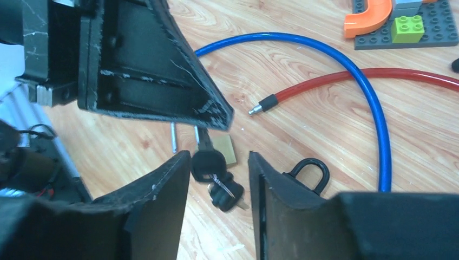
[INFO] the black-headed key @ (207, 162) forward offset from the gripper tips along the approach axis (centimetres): 0.5
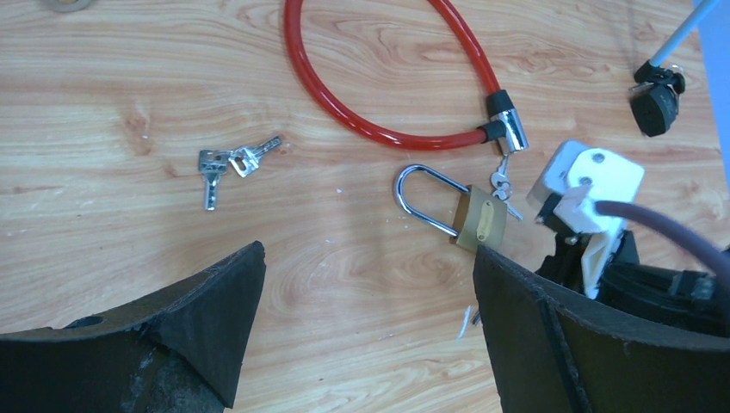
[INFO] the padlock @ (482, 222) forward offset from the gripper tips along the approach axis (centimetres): 11.8
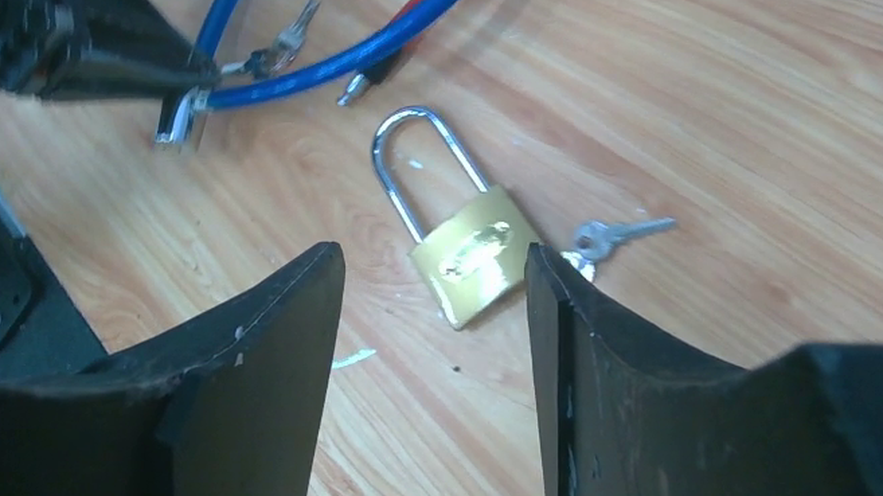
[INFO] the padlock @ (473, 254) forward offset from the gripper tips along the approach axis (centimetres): 6.5
